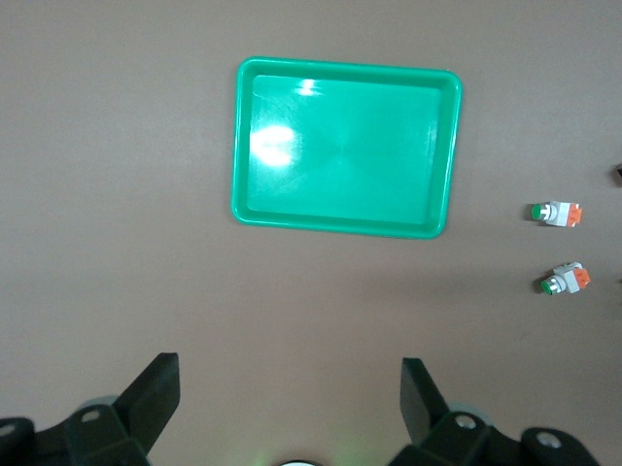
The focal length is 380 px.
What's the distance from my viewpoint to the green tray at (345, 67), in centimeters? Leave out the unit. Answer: 55.7
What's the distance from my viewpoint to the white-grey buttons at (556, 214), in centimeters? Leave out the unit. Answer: 57.2
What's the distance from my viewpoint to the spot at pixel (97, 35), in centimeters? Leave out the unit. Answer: 57.8
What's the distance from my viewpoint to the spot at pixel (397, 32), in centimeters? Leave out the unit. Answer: 56.7
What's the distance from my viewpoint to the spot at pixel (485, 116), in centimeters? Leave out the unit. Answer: 58.3
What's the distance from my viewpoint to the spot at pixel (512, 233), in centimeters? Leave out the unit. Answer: 61.0
